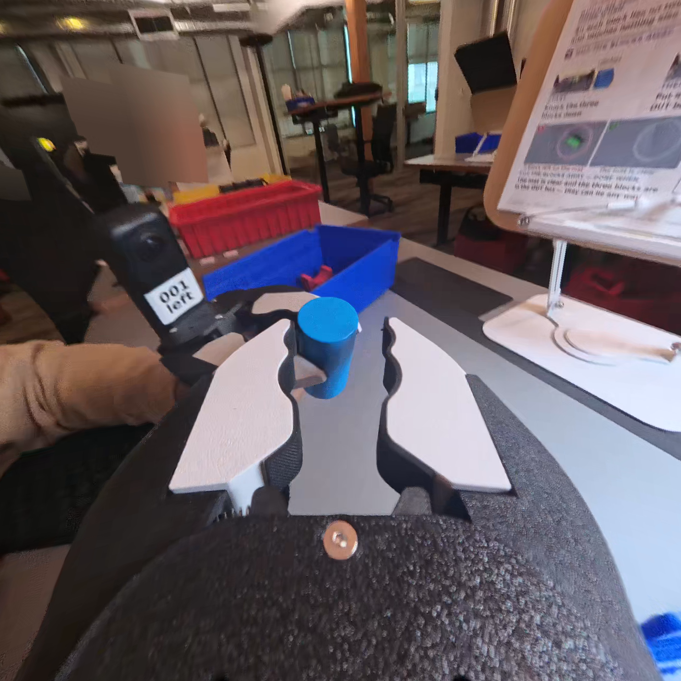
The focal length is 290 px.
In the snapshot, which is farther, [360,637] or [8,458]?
[8,458]

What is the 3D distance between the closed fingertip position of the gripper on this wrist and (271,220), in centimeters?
77.2

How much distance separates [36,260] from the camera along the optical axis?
88.3cm

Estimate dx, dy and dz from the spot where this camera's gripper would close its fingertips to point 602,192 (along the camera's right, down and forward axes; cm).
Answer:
(25.0, -13.3, 12.7)

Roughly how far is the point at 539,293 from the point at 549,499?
0.526 m

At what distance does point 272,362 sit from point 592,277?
5.772ft

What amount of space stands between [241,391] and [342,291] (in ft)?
1.186

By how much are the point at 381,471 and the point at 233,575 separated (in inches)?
1.67

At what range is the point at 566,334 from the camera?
0.381 meters

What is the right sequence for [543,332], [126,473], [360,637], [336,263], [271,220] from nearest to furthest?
[360,637] < [126,473] < [543,332] < [336,263] < [271,220]

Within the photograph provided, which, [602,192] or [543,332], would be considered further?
[543,332]

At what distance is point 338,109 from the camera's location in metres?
2.848

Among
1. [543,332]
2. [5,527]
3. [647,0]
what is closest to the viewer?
[647,0]

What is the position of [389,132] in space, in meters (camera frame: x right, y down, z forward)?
(0.535, -2.281, 3.133)

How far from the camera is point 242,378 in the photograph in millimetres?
91

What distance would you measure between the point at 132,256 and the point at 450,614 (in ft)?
0.736

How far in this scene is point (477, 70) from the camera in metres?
1.532

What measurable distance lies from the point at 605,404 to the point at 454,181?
2061 millimetres

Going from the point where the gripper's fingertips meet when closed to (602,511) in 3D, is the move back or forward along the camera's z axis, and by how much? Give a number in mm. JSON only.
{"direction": "forward", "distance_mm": 86}

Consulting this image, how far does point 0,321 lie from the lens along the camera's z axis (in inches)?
98.80

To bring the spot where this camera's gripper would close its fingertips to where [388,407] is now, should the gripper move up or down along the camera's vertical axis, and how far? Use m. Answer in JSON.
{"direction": "down", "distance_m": 0.027}

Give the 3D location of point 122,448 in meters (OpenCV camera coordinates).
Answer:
(-0.245, 0.121, 0.321)

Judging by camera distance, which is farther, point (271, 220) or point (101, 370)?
point (271, 220)

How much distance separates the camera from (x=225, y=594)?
0.043 m

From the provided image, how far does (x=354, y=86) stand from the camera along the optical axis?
8.951ft

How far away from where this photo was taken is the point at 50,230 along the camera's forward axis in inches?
36.55

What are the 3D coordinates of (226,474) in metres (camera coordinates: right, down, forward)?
(-0.026, 0.030, 0.064)
